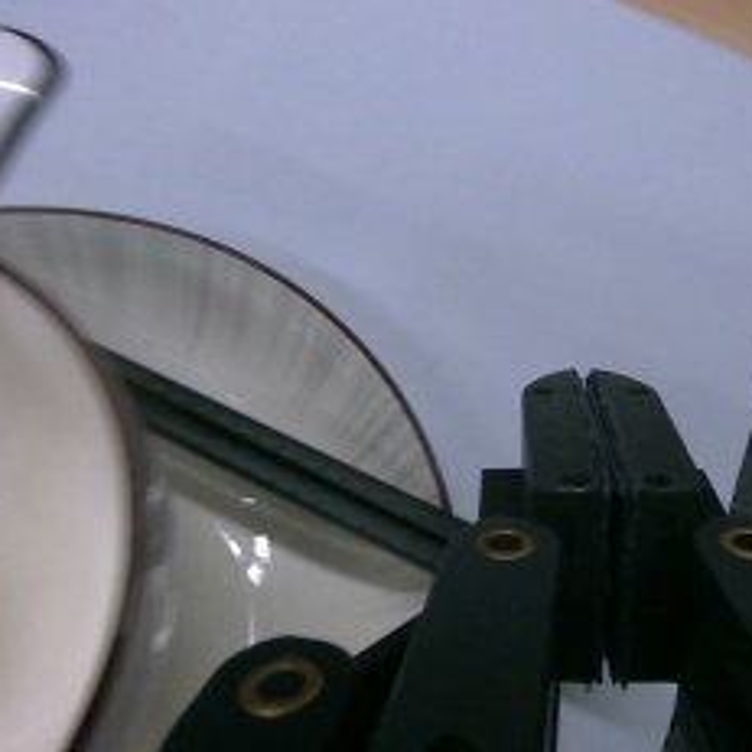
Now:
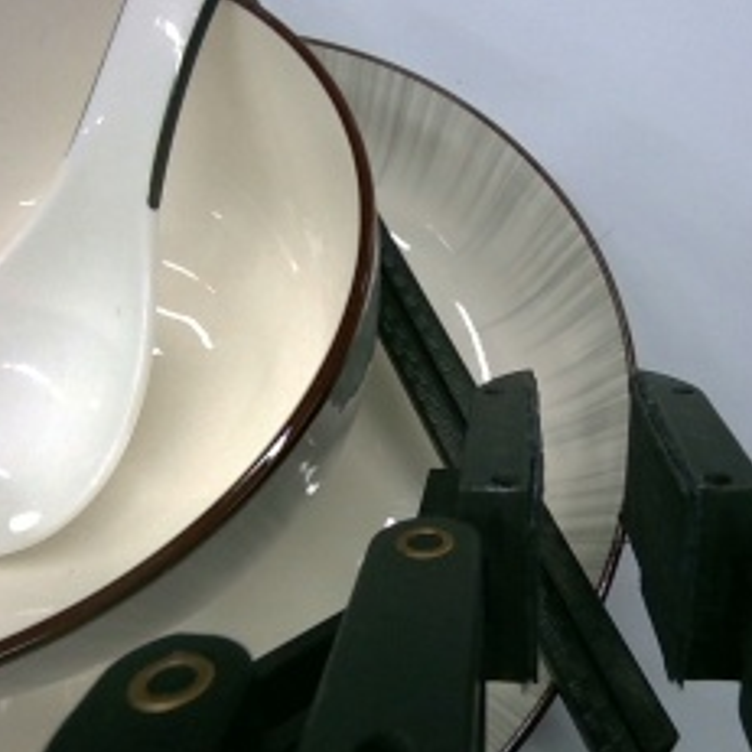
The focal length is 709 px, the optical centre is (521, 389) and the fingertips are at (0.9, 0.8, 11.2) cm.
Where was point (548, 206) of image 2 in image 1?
[363, 370]
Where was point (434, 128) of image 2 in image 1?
[241, 294]
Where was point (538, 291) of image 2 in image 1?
[375, 438]
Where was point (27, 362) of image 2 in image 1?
out of view
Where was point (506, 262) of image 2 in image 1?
[335, 414]
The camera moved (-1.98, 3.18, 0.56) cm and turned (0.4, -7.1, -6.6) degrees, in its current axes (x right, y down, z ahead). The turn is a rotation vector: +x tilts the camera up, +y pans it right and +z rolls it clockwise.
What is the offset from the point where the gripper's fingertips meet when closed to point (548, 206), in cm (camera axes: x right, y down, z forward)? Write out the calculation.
Match in image 1: (363, 370)
Lens distortion: small
Corrected for the turn = (363, 370) rotated by (-0.4, 7.1, 6.6) degrees = (456, 363)
Parallax in y = 363 − 206 = 157 px
Pixels from centre = 363 − 389 = -26 px
Depth = (focal length × move down − pixels from centre × move ahead) ÷ parallax = (709 × 3.18 − (-26) × 0.56) ÷ 157 = (2254.62 − (-14.56)) ÷ 157 = 2269.18 ÷ 157 = 14.5 cm
Right of the camera = (x − centre x) × depth ÷ focal length = (548 − 521) × 14.5 ÷ 709 = 0.6 cm
Down from the camera = (y − centre y) × depth ÷ focal length = (206 − 389) × 14.5 ÷ 709 = -3.7 cm
Offset = (right, down, depth) − fingertips = (0.6, -3.7, 14.5) − (0.9, 0.8, 11.2) = (-0.3, -4.5, 3.3) cm
If I closed now, would that point be between the fingertips? no
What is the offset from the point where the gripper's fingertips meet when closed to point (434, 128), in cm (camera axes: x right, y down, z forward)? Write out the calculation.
Match in image 1: (241, 294)
Lens distortion: small
Corrected for the turn = (241, 294) rotated by (-0.4, 7.1, 6.6) degrees = (350, 277)
Parallax in y = 277 − 128 = 149 px
Pixels from centre = 277 − 389 = -112 px
Depth = (focal length × move down − pixels from centre × move ahead) ÷ parallax = (709 × 3.18 − (-112) × 0.56) ÷ 149 = (2254.62 − (-62.72)) ÷ 149 = 2317.34 ÷ 149 = 15.6 cm
Right of the camera = (x − centre x) × depth ÷ focal length = (434 − 521) × 15.6 ÷ 709 = -1.9 cm
Down from the camera = (y − centre y) × depth ÷ focal length = (128 − 389) × 15.6 ÷ 709 = -5.7 cm
Offset = (right, down, depth) − fingertips = (-1.9, -5.7, 15.6) − (0.9, 0.8, 11.2) = (-2.8, -6.5, 4.4) cm
If I closed now, would that point be between the fingertips? no
